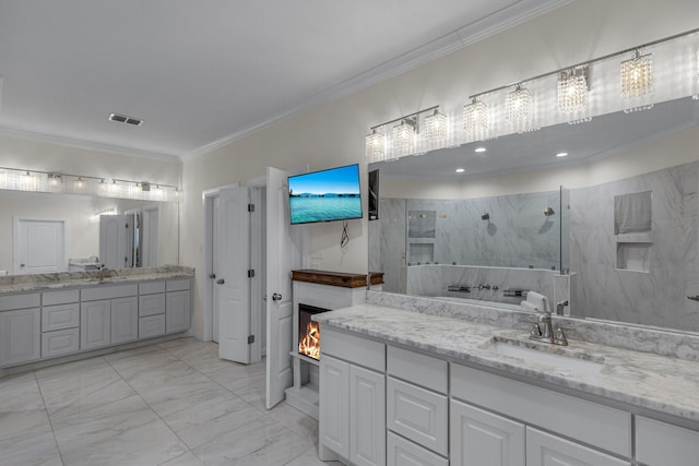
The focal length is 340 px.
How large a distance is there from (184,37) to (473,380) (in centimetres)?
264

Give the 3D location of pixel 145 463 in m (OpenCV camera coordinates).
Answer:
(-1.30, 1.47, 2.19)

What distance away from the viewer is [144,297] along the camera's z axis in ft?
14.8

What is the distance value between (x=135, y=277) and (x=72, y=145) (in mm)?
1869

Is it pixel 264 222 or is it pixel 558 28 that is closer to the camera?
pixel 558 28

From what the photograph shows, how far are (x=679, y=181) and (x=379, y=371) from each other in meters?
1.67

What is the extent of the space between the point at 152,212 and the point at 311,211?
3325 mm

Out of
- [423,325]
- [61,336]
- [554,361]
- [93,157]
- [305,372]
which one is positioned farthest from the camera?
[93,157]

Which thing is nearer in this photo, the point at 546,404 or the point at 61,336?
the point at 546,404

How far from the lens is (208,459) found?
222 cm

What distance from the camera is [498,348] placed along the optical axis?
1817 mm

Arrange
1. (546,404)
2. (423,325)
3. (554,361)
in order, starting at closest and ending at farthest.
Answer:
(546,404)
(554,361)
(423,325)

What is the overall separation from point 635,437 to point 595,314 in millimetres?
704

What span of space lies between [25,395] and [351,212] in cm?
343

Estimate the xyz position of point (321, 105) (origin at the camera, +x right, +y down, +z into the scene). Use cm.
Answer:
(-26, -118, 316)

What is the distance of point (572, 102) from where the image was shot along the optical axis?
1.77 metres

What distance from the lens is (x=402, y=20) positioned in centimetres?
209

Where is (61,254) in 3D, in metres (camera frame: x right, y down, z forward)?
(-3.49, 0.26, 4.16)

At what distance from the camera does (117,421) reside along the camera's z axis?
2.69 m

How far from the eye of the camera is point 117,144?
466 centimetres

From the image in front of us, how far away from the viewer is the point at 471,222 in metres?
2.18

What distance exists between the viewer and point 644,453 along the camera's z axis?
113 centimetres

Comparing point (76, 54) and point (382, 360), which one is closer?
point (382, 360)
